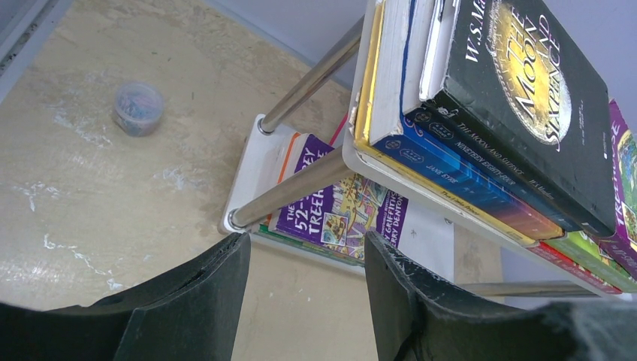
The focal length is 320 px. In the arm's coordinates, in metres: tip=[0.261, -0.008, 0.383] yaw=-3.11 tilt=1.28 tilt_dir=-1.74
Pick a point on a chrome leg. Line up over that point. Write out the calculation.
Chrome leg: pixel (343, 50)
Going straight down, the gripper lands at: (164, 287)
Offset right in the picture ~ 0.094 m
Offset up in the picture ~ 0.234 m
Picture right, in the arm's axes = (cos(yaw), sin(yaw)) = (cos(-3.11), sin(-3.11)) = (-1.000, -0.032)
Picture up, in the arm's axes = (-sin(yaw), cos(yaw)) = (0.032, -1.000)
Move = offset right * picture right + offset up * picture up = 0.094 * (-1.000, -0.032) + 0.234 * (0.032, -1.000) = (-0.087, -0.237) m
Target = tip + move = (0.261, -0.008) + (-0.087, -0.237) = (0.174, -0.245) m
Length of the move = sqrt((-0.087)**2 + (-0.237)**2) = 0.252 m
Lined up to begin with (within 0.02 m)? 0.252 >= 0.02, so no
